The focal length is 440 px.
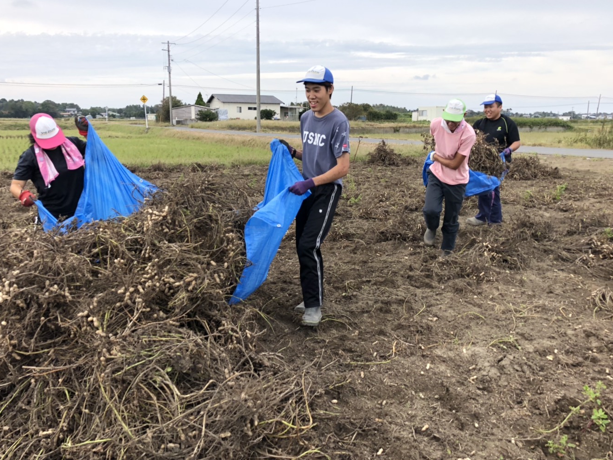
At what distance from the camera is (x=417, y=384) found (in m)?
2.81

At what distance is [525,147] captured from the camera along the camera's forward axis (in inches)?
726

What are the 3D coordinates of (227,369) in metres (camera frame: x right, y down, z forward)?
(-0.41, 0.73, 2.32)

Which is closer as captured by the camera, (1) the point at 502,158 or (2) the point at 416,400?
(2) the point at 416,400

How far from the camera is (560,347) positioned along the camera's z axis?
10.7 feet

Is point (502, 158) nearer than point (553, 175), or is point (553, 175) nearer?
point (502, 158)

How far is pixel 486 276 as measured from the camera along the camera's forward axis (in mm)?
4478

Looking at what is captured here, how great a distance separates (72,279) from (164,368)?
815mm

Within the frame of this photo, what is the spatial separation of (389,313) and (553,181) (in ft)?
27.1

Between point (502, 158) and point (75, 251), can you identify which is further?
point (502, 158)

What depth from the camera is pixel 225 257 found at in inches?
114

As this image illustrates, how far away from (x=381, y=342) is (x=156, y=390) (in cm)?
171

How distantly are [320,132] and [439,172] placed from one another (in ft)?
6.52

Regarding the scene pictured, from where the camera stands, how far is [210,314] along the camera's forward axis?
2.66 m

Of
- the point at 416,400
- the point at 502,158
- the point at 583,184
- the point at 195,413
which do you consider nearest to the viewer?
the point at 195,413

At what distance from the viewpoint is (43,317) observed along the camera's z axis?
232 centimetres

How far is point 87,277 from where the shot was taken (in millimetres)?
2514

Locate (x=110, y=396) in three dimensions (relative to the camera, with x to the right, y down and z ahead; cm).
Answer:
(-92, 78, 208)

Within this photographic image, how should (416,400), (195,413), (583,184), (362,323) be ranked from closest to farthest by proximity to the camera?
(195,413), (416,400), (362,323), (583,184)

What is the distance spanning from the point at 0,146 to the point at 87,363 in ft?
64.5

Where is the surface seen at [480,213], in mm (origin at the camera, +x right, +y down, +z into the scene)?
(2443, -231, 6257)

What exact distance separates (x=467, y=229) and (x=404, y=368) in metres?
3.56

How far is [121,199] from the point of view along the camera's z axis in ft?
12.4
